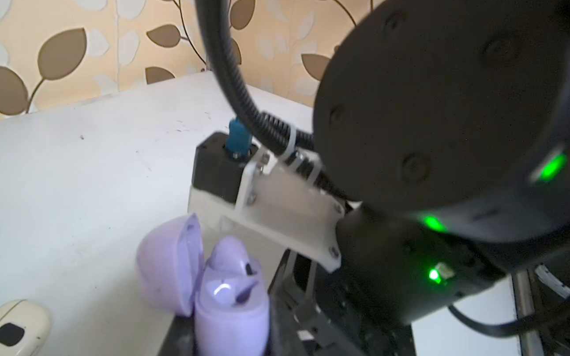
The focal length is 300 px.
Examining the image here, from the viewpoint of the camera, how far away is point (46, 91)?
481mm

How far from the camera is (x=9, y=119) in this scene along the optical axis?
41.6cm

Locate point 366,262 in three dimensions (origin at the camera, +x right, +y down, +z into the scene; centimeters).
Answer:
(3.7, 3.7, 15.6)

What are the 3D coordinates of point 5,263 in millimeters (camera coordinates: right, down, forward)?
(-260, 76, 240)

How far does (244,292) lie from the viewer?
83 millimetres

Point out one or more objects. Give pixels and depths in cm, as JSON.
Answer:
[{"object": "closed cream case", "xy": [1, 342], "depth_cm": 17.8}, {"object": "lilac charging case", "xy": [233, 329], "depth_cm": 7.3}]

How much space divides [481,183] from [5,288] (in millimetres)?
334

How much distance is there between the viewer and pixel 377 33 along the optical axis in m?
0.09

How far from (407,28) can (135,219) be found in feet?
1.07

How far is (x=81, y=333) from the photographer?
21.8cm

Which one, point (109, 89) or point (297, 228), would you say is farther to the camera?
point (109, 89)

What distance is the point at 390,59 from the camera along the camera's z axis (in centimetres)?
8.3

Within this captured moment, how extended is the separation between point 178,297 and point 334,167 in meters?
0.05

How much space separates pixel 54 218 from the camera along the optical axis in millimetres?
293

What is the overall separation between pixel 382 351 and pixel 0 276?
30.5 cm

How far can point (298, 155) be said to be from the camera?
0.16m

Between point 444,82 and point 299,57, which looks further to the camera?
point 299,57

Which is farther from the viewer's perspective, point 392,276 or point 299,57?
point 299,57
